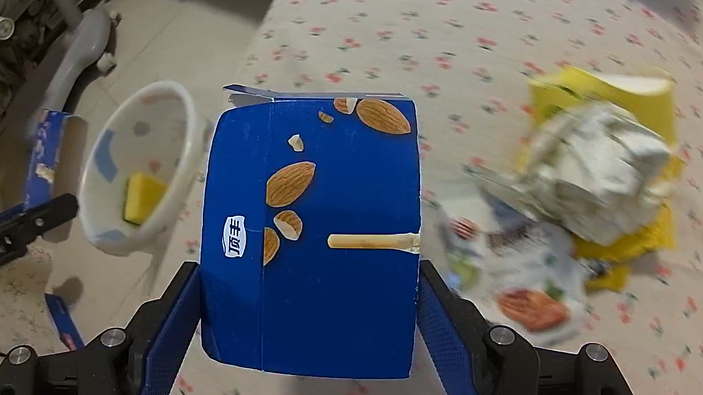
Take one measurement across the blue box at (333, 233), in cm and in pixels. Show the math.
Real size ≈ 7.0 cm
Opposite edges: (203, 227), (418, 238)
Apparent size = √((418 - 203)² + (238 - 227)²) = 215 px
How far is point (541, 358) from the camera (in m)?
0.065
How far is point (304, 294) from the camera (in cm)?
10.4
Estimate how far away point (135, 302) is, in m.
0.612
